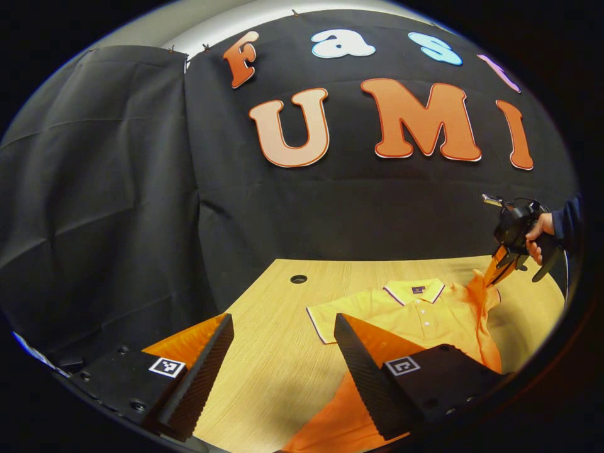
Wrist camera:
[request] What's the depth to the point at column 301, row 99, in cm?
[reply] 58.1 centimetres from the camera.
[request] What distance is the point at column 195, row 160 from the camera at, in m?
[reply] The camera is 0.682 metres from the point at column 195, row 160.
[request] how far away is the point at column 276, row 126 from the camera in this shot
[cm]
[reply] 65.5 centimetres, roughly.
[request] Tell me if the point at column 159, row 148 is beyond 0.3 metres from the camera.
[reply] yes
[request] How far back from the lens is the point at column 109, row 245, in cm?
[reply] Its depth is about 40.1 centimetres.
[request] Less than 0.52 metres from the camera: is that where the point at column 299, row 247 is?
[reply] no
